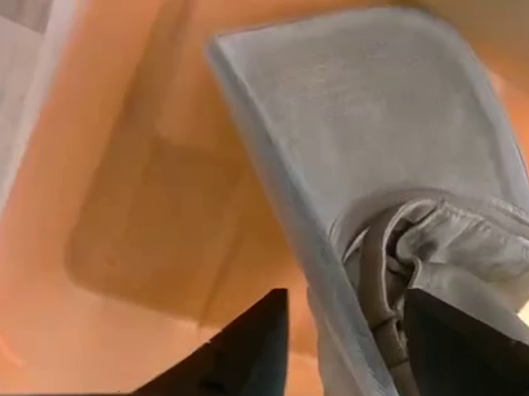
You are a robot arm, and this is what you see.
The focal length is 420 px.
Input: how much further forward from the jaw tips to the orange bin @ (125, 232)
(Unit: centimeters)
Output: 6.7cm
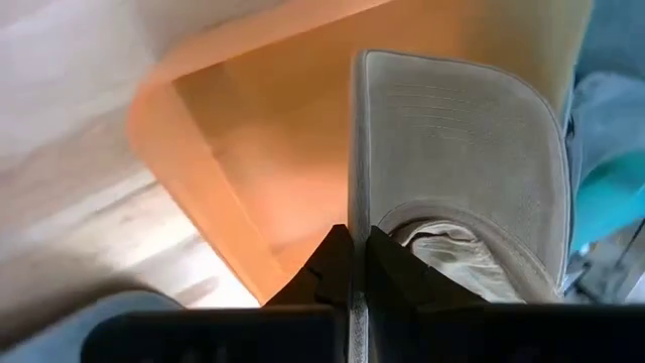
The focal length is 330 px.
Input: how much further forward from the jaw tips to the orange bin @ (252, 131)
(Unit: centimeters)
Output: 9.1cm
